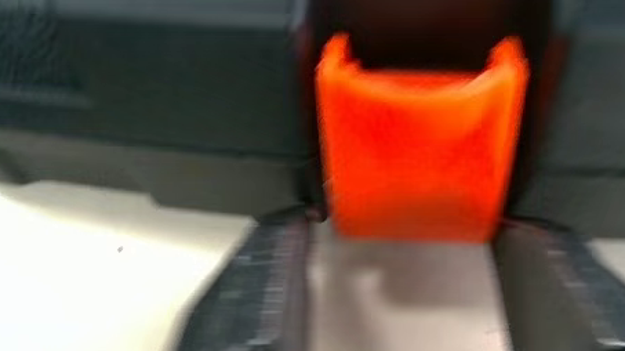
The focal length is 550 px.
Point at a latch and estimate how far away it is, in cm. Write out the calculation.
Position in the image: (421, 144)
Edge pixels: (320, 138), (516, 140)
Apparent size = √((516 − 320)² + (140 − 138)²) = 196 px
Physical size ≈ 2.9 cm
Depth = focal length × physical size ÷ apparent size = 550 × 2.9 ÷ 196 = 8.1 cm
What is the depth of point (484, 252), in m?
0.115
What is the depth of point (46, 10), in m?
0.077
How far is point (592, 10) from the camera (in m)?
0.069
